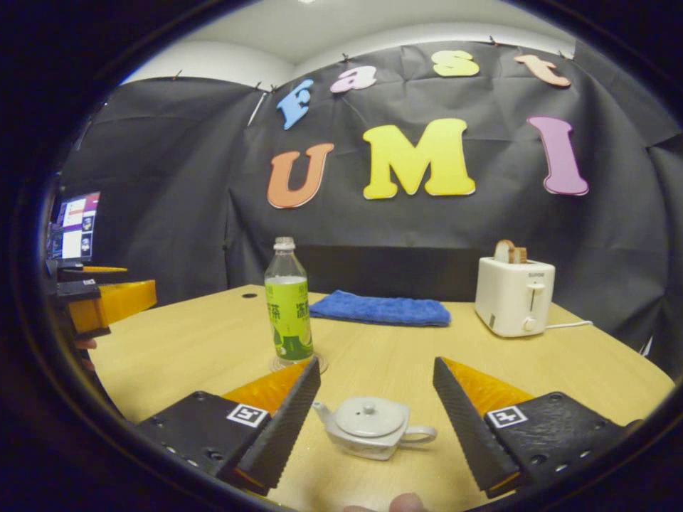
(1) From where this photo was taken, how far away is the spot at (418, 200)?
Solution: 62.4 cm.
(2) Could you figure out which of the spot at (442, 306) and the spot at (353, 291) is farther away?
Solution: The spot at (353, 291).
(3) Camera distance of the spot at (398, 176)?
Solution: 65.6 cm.
(4) Range to the spot at (352, 185)?
Solution: 73.3 cm.
